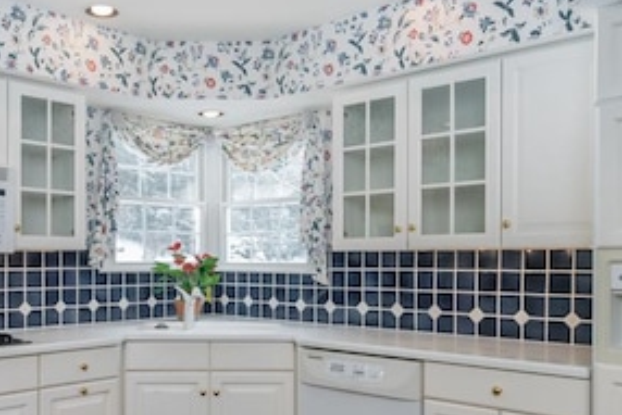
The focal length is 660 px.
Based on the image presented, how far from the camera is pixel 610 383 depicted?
230cm

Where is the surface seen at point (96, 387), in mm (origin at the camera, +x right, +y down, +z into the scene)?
(-1034, 869, 2973)

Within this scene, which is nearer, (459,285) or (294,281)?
(459,285)

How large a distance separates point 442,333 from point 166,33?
2.16 metres

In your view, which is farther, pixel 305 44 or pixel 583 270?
pixel 305 44

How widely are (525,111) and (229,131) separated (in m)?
1.97

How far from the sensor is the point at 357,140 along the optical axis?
11.4 feet

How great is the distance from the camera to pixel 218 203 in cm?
429

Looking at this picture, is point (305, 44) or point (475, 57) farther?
point (305, 44)

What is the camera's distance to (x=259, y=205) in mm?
4210

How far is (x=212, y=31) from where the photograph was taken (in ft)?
11.8

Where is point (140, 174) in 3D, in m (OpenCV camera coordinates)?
(-1.09, -0.20, 4.07)

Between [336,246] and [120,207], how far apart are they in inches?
55.8

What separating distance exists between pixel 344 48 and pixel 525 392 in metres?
1.90

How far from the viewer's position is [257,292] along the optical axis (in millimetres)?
4131

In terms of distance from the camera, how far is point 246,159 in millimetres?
4215

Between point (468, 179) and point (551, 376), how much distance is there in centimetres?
97

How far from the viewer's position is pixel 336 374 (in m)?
3.05

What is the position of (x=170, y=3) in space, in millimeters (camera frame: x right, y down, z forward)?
(-683, -961, 3176)

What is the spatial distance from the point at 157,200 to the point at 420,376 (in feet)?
6.93

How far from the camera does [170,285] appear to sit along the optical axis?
4091mm
